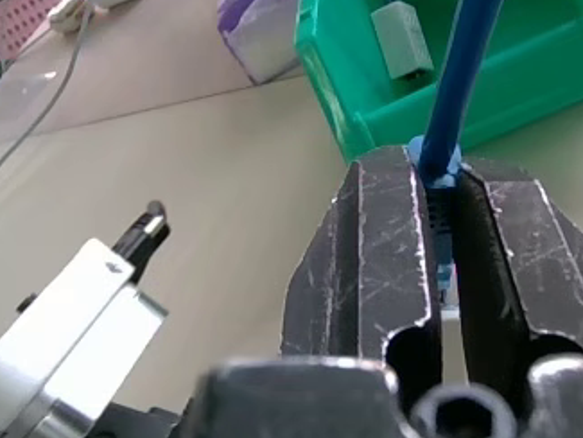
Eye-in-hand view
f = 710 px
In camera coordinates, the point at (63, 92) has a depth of 68.8 centimeters.
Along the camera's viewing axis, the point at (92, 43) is 73.4 centimeters out.
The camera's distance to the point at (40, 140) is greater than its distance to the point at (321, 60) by 35.0 centimeters.
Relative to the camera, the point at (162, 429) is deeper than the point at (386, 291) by 16.8 centimeters.
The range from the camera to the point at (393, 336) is 6.2 centimeters.
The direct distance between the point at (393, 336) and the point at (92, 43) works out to 72.8 centimeters.
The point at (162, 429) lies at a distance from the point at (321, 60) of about 15.1 centimeters.
